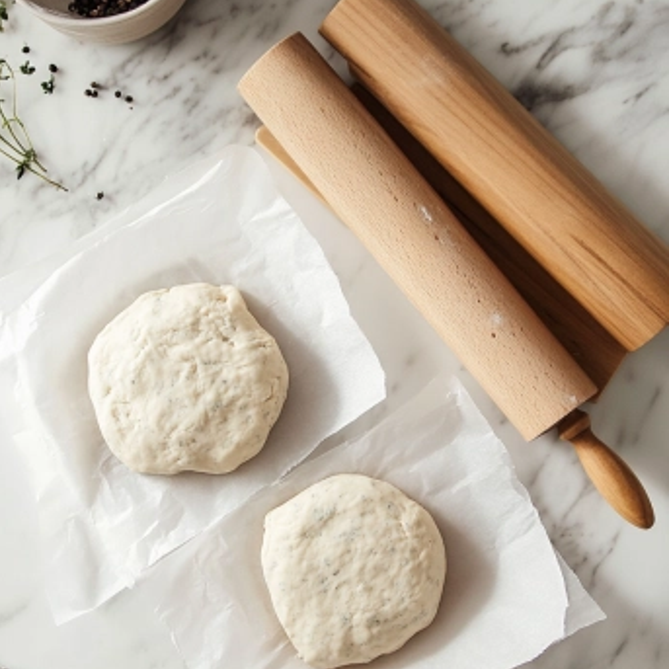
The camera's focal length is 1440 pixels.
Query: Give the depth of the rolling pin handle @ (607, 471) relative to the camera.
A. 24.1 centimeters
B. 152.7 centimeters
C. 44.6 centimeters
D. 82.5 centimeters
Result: D
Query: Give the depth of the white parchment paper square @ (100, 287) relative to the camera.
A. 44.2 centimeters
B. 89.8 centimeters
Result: B
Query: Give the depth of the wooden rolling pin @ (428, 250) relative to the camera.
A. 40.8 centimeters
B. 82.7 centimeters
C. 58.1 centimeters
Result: B
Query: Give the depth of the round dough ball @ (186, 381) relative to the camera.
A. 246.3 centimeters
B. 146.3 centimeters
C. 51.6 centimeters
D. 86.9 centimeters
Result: D
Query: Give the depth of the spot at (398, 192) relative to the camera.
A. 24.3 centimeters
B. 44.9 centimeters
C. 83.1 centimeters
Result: C
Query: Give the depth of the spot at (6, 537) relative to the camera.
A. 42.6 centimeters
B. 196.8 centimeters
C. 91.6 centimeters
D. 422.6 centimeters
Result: C
